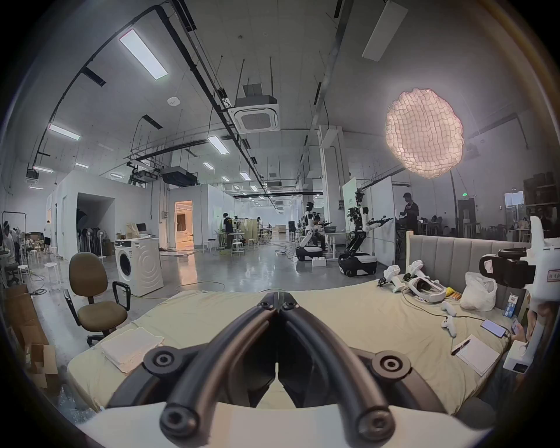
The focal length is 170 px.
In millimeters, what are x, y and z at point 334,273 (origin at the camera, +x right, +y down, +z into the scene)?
(1042, 954, 3015)

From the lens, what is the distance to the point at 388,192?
2.661 meters

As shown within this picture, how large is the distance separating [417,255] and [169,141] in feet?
27.650

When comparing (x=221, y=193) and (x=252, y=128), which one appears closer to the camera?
(x=252, y=128)

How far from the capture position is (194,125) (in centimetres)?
516.5

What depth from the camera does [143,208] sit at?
5.797 m

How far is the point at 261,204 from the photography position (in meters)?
7.841

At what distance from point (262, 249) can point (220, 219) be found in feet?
8.432

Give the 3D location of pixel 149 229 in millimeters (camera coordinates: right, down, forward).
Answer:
(-5925, 202, 5945)

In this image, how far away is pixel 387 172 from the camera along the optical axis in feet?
24.142

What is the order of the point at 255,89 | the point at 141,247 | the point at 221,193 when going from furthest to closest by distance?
the point at 221,193 → the point at 255,89 → the point at 141,247

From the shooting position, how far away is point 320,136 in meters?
6.307

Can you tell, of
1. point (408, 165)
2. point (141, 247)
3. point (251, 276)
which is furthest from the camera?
point (251, 276)

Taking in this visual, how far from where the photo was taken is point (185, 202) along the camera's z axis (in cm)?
677.2

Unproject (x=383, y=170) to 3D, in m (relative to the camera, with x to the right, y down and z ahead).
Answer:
(5.397, -2.835, 7.330)

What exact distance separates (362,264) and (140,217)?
828.7cm

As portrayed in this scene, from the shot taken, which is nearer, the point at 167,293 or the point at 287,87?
the point at 167,293

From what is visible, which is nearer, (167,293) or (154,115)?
(167,293)

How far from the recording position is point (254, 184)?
8003 millimetres

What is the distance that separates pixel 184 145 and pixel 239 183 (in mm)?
3597

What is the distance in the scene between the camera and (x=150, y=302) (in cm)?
161.4

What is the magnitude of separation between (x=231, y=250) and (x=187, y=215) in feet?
9.746

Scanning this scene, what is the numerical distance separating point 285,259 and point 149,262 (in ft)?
11.350
